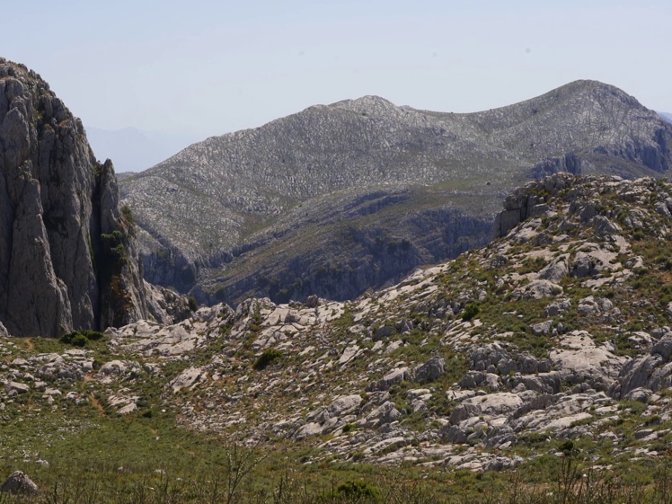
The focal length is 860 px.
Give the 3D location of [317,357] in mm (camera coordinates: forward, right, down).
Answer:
(65607, -1425, 8011)

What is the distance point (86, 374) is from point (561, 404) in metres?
39.8

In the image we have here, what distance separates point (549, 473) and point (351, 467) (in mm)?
10552

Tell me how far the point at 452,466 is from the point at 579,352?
14.7m

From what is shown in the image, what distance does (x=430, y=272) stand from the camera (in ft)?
252

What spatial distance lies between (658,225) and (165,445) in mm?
40962

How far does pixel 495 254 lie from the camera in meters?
71.4

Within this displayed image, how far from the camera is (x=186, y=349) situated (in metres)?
75.5

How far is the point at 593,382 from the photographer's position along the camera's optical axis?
164 feet

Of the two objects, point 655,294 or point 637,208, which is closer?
point 655,294

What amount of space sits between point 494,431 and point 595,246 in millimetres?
24530

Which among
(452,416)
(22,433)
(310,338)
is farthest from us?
(310,338)

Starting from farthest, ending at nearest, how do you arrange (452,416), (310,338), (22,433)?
(310,338) → (22,433) → (452,416)

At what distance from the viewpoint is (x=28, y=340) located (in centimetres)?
7466

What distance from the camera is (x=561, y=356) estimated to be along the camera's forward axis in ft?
172

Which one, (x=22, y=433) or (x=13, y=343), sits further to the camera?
(x=13, y=343)

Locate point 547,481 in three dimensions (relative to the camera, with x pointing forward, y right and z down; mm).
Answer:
(36310, 8789, 9523)

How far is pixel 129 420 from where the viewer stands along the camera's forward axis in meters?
62.1

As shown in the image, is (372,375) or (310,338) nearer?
(372,375)

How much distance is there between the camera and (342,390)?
57.7 meters

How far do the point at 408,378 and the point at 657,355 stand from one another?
14.9 m

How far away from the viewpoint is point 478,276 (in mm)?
68061

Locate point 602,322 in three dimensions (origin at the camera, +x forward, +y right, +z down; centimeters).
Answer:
(5626, 1722, 452)
